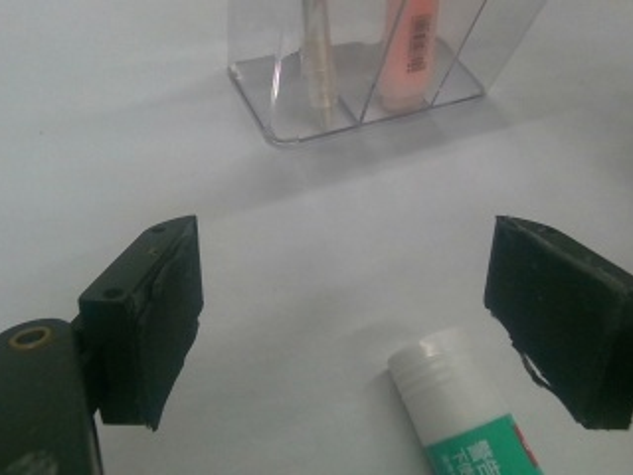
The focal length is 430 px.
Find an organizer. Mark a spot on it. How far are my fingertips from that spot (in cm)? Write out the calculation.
Where the fingertips would meet: at (339, 245), depth: about 11.2 cm
Organizer: at (343, 64), depth: about 16.0 cm
Forward = object depth - fingertip depth = 16.0 - 11.2 = 4.8 cm
Right of the fingertips: about 0.6 cm
Down from the fingertips: about -6.7 cm
Total distance = sqrt(forward^2 + right^2 + down^2) = sqrt(4.8^2 + 0.6^2 + (-6.7)^2) = 8.3 cm
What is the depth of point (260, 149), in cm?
18.4
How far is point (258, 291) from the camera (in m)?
0.149
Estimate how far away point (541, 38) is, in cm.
27.3
